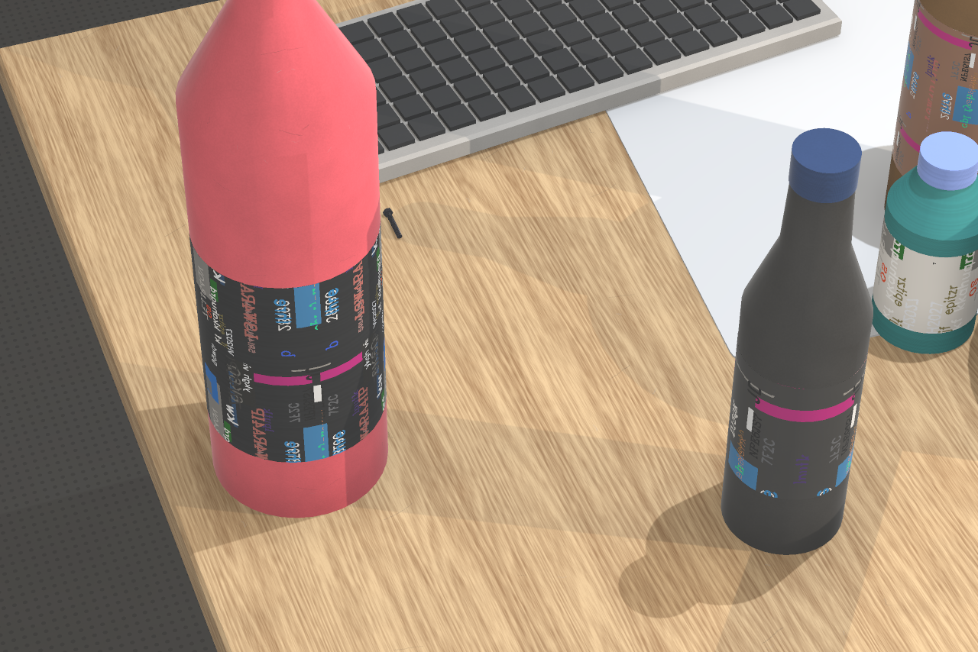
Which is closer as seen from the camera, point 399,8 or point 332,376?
point 332,376

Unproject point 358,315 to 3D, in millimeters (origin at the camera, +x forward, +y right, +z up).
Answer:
(1192, -60, 5)

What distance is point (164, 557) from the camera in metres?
2.17

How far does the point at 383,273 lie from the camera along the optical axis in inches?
54.81

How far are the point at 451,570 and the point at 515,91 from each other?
34.3 centimetres

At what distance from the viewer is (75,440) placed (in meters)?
2.27

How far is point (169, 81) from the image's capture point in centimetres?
150.9

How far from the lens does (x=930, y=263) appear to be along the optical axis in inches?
51.36

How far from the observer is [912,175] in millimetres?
1302

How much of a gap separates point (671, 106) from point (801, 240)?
37.4cm

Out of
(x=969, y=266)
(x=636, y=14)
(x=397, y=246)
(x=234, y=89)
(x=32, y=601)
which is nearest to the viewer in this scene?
(x=234, y=89)

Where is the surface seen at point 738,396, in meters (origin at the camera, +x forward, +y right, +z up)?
(1.203, 0.116, -0.033)

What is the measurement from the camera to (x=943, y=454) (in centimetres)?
129.9

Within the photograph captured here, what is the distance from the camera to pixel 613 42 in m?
1.51

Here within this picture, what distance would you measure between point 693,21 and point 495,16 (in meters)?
0.12

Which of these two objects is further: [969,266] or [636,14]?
[636,14]

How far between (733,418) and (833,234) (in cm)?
13.0
